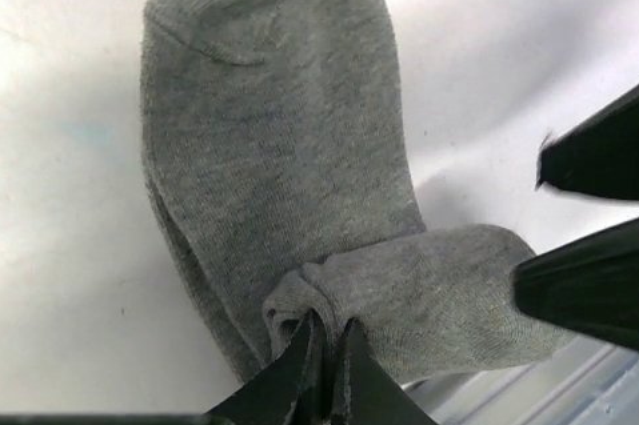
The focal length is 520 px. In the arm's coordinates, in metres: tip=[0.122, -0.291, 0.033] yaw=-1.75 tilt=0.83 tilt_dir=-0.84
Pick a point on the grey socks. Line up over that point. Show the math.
Grey socks: at (280, 171)
Going straight down, the gripper lands at: (295, 303)
Gap right in the image: about -0.004 m
Gap up in the image: about 0.043 m
Image right, in the arm's axes = (cos(yaw), sin(yaw)) = (cos(-1.75), sin(-1.75)) = (-0.178, -0.984)
Image up, in the arm's axes = (-sin(yaw), cos(yaw)) = (0.984, -0.178)
Move = gap right * image right + gap up * image up = -0.004 * (-0.178, -0.984) + 0.043 * (0.984, -0.178) = (0.043, -0.004) m
Target = tip + move = (0.122, -0.291) + (0.043, -0.004) = (0.165, -0.295) m
Length of the move = sqrt(0.043^2 + (-0.004)^2) = 0.043 m
Lined up before moving (within 0.02 m)? 0.043 >= 0.02, so no
